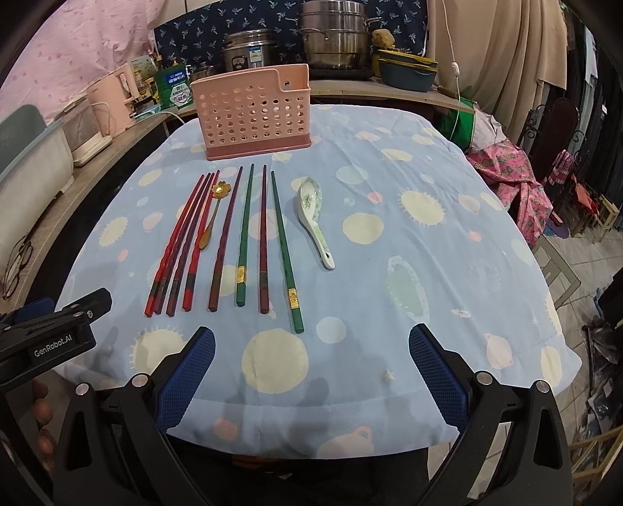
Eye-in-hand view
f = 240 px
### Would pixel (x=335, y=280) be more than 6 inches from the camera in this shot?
yes

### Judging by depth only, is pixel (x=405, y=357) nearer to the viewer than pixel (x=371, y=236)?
yes

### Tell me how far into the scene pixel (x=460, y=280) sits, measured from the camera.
8 inches

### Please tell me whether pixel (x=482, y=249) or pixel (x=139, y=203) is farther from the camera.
pixel (x=139, y=203)

